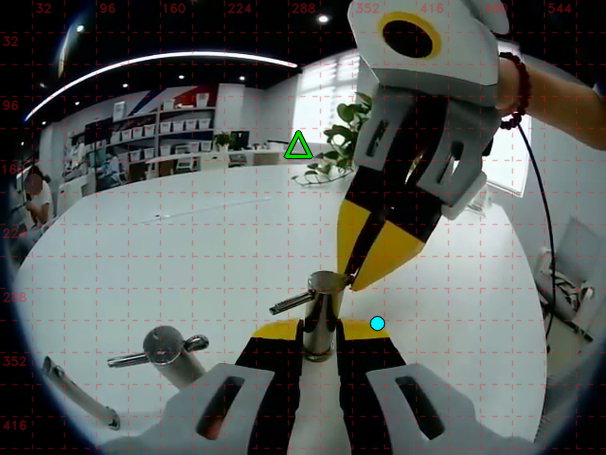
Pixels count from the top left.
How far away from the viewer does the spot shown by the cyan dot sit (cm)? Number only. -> 15.2
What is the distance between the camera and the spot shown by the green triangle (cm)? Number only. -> 378.4
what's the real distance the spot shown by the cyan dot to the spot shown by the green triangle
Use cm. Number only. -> 408.1
